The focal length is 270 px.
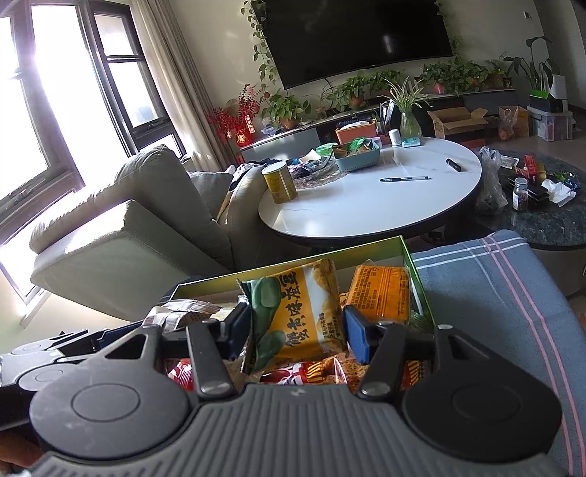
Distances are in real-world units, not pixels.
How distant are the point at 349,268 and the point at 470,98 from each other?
236.8cm

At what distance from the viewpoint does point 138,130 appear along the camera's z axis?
5.188ft

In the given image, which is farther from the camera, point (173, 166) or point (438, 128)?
point (438, 128)

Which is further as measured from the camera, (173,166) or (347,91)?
(347,91)

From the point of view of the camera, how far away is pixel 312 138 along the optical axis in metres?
2.098

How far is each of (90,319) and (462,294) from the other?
1.336 meters

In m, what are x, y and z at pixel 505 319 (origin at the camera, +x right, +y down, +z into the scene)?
(0.199, 0.071, 0.193)

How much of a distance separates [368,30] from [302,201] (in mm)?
1935

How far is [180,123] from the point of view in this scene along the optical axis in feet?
6.244

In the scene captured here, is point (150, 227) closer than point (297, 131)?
Yes

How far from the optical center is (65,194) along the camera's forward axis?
0.991m

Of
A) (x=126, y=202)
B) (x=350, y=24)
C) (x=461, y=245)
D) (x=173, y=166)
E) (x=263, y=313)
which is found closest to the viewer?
(x=263, y=313)

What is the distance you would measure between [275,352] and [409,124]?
1059 mm

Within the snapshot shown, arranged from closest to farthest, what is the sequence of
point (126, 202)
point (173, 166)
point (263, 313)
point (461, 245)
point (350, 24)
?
point (263, 313) < point (461, 245) < point (126, 202) < point (173, 166) < point (350, 24)

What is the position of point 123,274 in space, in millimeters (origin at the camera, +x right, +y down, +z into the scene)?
(-365, 65, 493)

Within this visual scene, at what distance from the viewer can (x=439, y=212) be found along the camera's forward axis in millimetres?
537

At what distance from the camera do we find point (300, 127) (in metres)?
2.069

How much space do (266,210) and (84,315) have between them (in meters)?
0.949

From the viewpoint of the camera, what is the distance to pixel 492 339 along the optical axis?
18.6 cm

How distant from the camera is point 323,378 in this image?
158 mm

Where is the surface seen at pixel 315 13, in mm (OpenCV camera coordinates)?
(158, -1877, 1631)

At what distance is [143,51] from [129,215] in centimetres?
214.0

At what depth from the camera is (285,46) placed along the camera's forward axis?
1828 mm
